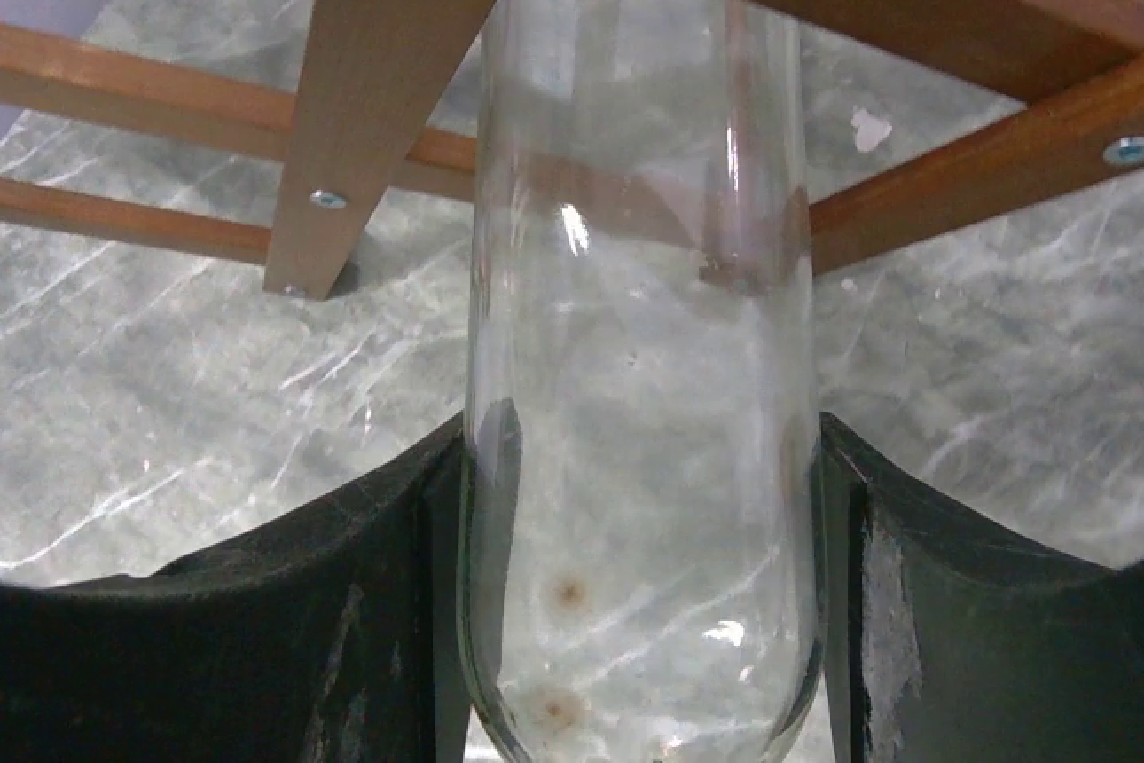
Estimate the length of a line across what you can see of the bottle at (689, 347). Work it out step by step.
Real span ≈ 5.4 cm
Edges: (470, 347), (809, 347)
Apparent span = 809 − 470 = 339 px
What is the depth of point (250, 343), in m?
0.275
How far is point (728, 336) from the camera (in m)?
0.116
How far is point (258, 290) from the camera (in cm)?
28.0
